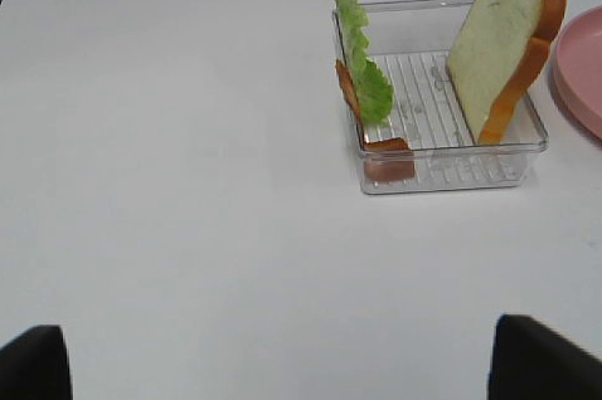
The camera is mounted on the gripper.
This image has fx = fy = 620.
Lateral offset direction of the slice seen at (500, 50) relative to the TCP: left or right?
right
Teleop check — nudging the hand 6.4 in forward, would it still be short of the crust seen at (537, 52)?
yes
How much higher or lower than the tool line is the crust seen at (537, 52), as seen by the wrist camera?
up by 0.6 in
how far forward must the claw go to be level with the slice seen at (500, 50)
14.6 in
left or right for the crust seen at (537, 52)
right
